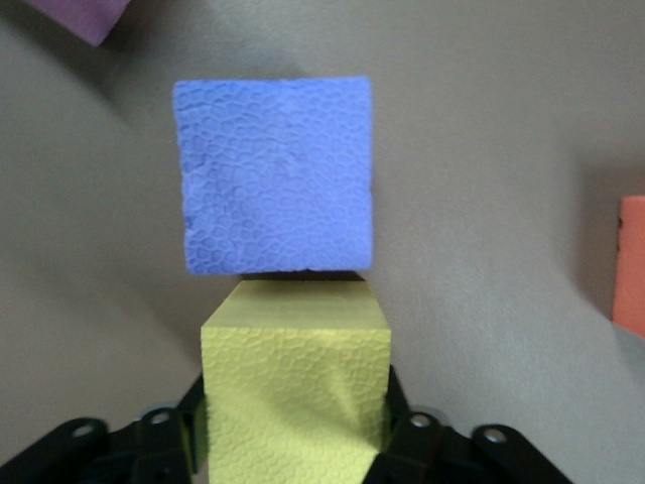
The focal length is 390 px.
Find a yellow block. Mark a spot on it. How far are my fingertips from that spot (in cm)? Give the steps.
Where the fingertips would meet: at (301, 394), depth ~ 16.4 cm
Yellow block: at (296, 352), depth ~ 12.6 cm
Ahead = object depth - fingertip depth = 12.6 - 16.4 = -3.8 cm
Right of the fingertips ~ 0.1 cm
Down from the fingertips ~ -2.8 cm
Distance = sqrt(ahead**2 + right**2 + down**2) = sqrt((-3.8)**2 + 0.1**2 + (-2.8)**2) = 4.7 cm
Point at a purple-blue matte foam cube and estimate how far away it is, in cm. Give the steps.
Pixel: (276, 151)
Edges: (272, 81), (276, 270)
Span in the image = sqrt((276 - 272)**2 + (270 - 81)**2) = 189 px
Real span ~ 5.6 cm
Depth = focal length * real span / span in the image = 390 * 5.6 / 189 = 11.6 cm
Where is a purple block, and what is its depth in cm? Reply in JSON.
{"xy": [91, 19], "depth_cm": 15.2}
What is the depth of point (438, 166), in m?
0.177
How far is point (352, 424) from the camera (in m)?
0.129
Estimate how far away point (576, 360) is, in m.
0.193
